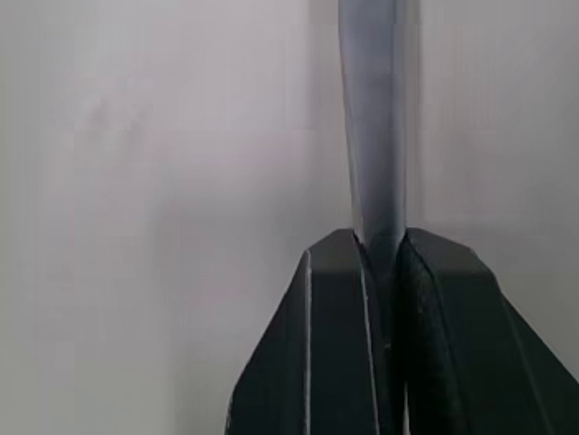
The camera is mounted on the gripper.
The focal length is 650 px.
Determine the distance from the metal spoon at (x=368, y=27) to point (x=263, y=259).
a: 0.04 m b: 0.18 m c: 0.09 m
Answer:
a
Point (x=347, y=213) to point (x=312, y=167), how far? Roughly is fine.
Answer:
0.01 m
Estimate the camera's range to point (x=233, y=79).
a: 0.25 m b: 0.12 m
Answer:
b
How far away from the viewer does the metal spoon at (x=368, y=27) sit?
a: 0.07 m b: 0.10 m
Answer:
b
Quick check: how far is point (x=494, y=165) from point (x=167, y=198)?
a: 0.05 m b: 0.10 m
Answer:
a
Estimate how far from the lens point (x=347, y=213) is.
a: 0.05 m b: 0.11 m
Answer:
b
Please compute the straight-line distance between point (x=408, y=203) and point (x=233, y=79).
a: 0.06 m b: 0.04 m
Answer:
b
